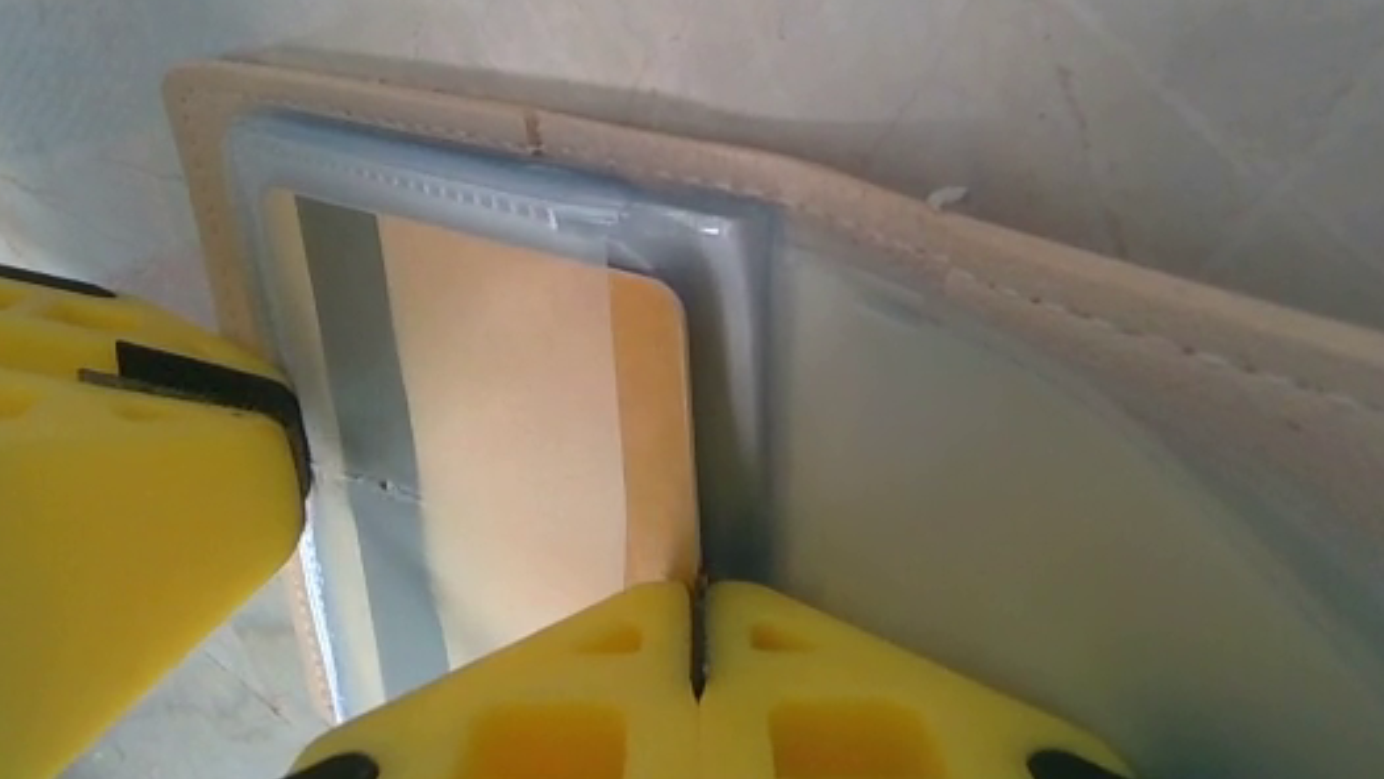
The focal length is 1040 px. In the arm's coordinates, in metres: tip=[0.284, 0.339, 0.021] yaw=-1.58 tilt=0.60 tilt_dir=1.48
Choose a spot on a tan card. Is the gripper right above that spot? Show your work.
Tan card: at (532, 432)
Spot straight below the gripper: (744, 591)
Error right in the image ≈ -0.025 m
Error up in the image ≈ 0.009 m
Image right, in the arm's axes = (cos(yaw), sin(yaw)) = (cos(-1.58), sin(-1.58)) = (-0.009, -1.000)
Image up, in the arm's axes = (-sin(yaw), cos(yaw)) = (1.000, -0.009)
Move = error right * image right + error up * image up = -0.025 * (-0.009, -1.000) + 0.009 * (1.000, -0.009) = (0.009, 0.025) m
Target = tip + move = (0.284, 0.339) + (0.009, 0.025) = (0.293, 0.364) m
Length of the move = sqrt(0.009^2 + 0.025^2) = 0.027 m
Lined up (within 0.02 m)? 0.027 >= 0.02, so no
